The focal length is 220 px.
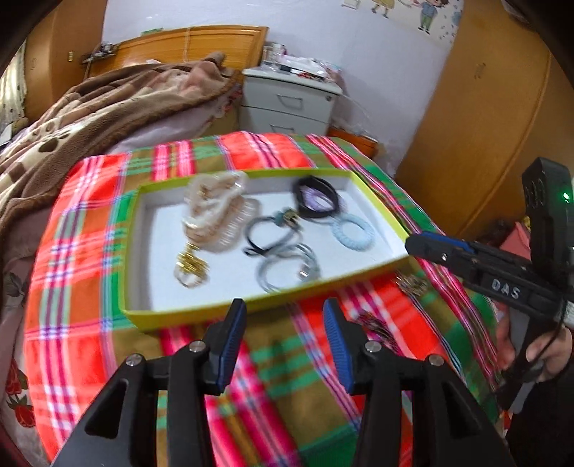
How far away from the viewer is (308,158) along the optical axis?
352 mm

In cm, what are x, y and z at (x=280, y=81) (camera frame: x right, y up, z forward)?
(-1.5, 65.6, 69.4)

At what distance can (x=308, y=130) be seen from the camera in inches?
33.62

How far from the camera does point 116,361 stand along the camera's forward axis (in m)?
0.115

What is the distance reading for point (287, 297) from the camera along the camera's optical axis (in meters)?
0.165

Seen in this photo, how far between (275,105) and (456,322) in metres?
0.925

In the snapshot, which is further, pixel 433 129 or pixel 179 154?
pixel 433 129

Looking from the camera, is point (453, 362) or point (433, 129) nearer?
point (453, 362)

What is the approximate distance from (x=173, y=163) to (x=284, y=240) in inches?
8.07

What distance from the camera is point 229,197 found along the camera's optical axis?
20.0 cm

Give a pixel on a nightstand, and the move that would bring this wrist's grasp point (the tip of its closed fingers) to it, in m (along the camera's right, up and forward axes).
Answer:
[287, 104], offset (0.014, 0.619, 0.642)

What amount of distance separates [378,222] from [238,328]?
23.0cm

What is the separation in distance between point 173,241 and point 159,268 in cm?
3.3

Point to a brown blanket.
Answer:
(90,119)

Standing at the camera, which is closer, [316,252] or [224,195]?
[224,195]

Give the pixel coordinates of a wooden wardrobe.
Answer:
[484, 137]

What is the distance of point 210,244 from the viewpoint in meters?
0.200

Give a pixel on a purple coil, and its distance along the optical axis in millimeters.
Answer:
[318,201], 281 millimeters

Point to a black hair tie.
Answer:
[269,237]

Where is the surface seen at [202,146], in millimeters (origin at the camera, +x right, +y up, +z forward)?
(-133, 164, 315)

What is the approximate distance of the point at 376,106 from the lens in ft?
3.504

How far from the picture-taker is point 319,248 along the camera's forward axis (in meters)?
0.227

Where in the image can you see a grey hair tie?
(287, 271)
